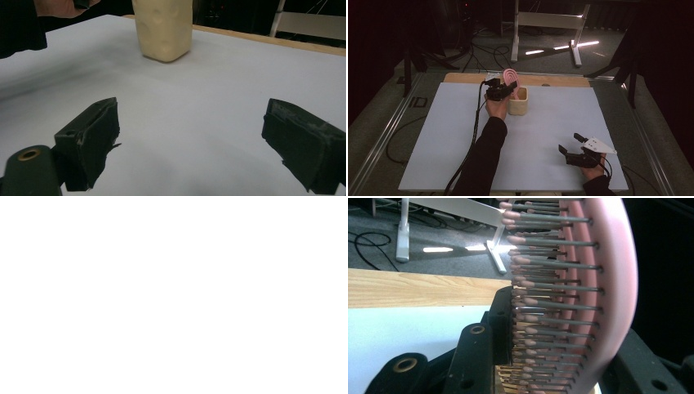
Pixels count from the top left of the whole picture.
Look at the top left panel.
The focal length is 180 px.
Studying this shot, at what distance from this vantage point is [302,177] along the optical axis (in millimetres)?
70

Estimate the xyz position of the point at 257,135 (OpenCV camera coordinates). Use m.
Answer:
(0.090, 0.041, 0.188)

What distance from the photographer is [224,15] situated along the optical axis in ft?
6.009

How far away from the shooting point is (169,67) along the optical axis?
31.3 cm

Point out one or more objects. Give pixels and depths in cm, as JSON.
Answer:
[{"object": "cup", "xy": [163, 28], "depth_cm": 27.9}]

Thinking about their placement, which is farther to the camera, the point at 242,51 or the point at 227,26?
the point at 227,26

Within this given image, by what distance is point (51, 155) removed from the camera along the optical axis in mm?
60

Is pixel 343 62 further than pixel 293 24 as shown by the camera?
No

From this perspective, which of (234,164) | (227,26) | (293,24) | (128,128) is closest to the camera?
(234,164)

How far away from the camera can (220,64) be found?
1.021ft

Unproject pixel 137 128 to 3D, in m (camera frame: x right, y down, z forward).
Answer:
(-0.041, 0.036, 0.206)

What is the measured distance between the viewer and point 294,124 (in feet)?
0.239

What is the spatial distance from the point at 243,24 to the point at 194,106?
66.34 inches

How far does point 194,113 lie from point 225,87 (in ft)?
0.236

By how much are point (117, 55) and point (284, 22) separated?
158.7 centimetres

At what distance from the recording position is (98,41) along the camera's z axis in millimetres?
427

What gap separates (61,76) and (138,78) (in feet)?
0.464

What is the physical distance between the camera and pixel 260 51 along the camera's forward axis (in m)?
0.346
